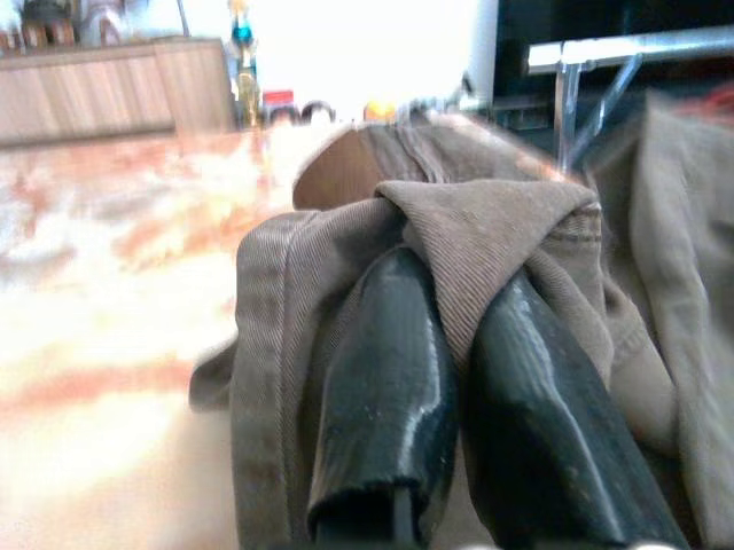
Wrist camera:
Need the closer of the spot at pixel (88, 85) and the spot at pixel (96, 528) to the camera. Return JSON. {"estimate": "spot at pixel (96, 528)"}
Where along the depth axis is the spot at pixel (55, 295), counting from the camera (cm)? Return JSON. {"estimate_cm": 30.8}
Compute the norm of the vector from the spot at pixel (88, 85) to the spot at pixel (55, 295). Give it in cm. Return JSON. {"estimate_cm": 86.1}
Which is farther from the spot the photo was taken from, the spot at pixel (179, 202) or the spot at pixel (119, 468)? Return JSON. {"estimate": "spot at pixel (179, 202)"}
Which has the lower depth value, the spot at pixel (272, 456) or the spot at pixel (75, 426)? Return JSON. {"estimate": "spot at pixel (272, 456)"}
If you measured straight from the spot at pixel (119, 468) to the spot at pixel (179, 202) with a ruler, what would you get (cm)? Return JSON. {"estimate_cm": 34.0}
For the log: distance between the spot at pixel (96, 528) and the spot at pixel (272, 456) (cm)? Return JSON. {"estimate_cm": 11.9}
